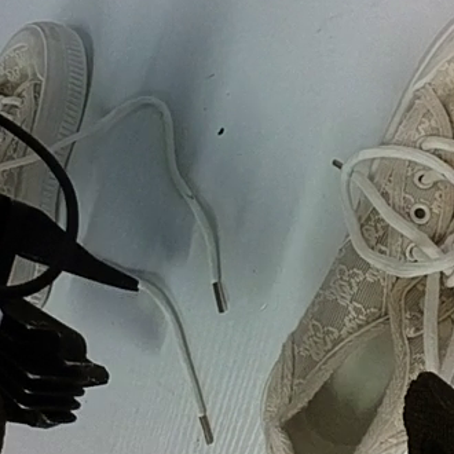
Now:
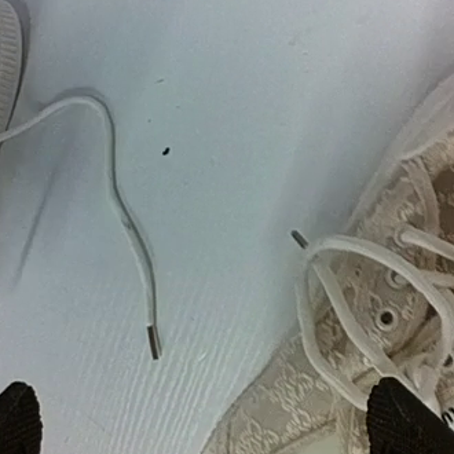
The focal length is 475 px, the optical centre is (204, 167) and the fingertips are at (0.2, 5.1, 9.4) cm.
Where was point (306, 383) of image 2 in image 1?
[357, 276]
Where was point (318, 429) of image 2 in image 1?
[373, 322]
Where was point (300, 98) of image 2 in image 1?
[330, 72]
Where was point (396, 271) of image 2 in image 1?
[421, 167]
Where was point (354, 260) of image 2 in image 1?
[386, 170]
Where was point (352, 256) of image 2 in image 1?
[384, 164]
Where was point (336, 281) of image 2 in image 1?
[373, 186]
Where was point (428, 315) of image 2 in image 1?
out of view
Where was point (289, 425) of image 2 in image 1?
[347, 319]
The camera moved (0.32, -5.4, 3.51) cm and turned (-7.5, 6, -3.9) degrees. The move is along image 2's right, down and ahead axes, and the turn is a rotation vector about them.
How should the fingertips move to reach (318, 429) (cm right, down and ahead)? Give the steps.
Match in image 1: (373, 322)
Lens distortion: too large to triangulate
Depth by eye: about 15.2 cm
Right of the camera: about 4.2 cm
Down from the camera: about 9.6 cm
From the fingertips = (right, down, depth) - fingertips = (4.2, 9.6, 15.2) - (0.2, 5.1, 9.4) = (4.0, 4.5, 5.8) cm
Between the fingers? no
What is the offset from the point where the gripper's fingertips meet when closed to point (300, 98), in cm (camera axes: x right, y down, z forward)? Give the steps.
Match in image 1: (330, 72)
Lens distortion: small
Without the rotation = (330, 72) rotated by (7.5, -6, 3.9) degrees = (290, 16)
Shift in y = 16 - 98 = -82 px
Pixels from centre = 16 - 167 = -151 px
Depth = (focal length * move down - pixels from centre * move ahead) / shift = (475 * (-5.4) - (-151) * 3.51) / (-82) = (-2565 - (-530.01)) / (-82) = -2034.99 / (-82) = 24.8 cm
Right of the camera = (x - centre x) * depth / focal length = (300 - 204) * 24.8 / 475 = 5.0 cm
Down from the camera = (y - centre y) * depth / focal length = (98 - 167) * 24.8 / 475 = -3.6 cm
From the fingertips = (right, down, depth) - fingertips = (5.0, -3.6, 24.8) - (0.2, 5.1, 9.4) = (4.8, -8.7, 15.4) cm
Between the fingers? no
